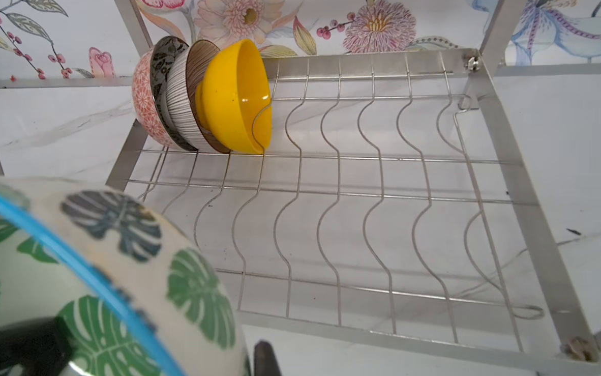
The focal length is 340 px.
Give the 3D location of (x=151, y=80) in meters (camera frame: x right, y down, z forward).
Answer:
(-0.143, -0.097, 0.304)

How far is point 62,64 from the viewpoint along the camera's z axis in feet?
1.757

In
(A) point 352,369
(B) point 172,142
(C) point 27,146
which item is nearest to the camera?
(A) point 352,369

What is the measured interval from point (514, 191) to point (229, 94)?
252 mm

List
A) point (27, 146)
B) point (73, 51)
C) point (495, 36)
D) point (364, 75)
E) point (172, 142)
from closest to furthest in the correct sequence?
point (172, 142), point (495, 36), point (364, 75), point (27, 146), point (73, 51)

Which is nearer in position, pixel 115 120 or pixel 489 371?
pixel 489 371

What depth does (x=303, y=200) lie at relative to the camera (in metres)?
0.372

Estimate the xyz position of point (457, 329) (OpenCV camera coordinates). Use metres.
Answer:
(0.121, 0.105, 0.305)

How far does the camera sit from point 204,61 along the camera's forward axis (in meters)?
0.325

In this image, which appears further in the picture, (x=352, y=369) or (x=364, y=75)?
(x=364, y=75)

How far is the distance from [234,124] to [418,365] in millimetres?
238

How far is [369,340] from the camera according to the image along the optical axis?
29.5 centimetres

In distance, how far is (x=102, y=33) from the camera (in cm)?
48.9

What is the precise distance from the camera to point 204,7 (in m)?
0.455

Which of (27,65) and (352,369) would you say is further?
(27,65)

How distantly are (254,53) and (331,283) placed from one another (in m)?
0.228

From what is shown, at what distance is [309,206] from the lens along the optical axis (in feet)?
1.205

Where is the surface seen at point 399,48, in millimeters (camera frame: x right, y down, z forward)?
(133, -184, 503)

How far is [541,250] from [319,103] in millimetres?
271

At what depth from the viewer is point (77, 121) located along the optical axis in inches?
18.58

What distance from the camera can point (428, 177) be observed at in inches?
15.10

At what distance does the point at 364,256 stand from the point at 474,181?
13.6 centimetres

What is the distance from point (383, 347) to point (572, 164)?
0.867 ft
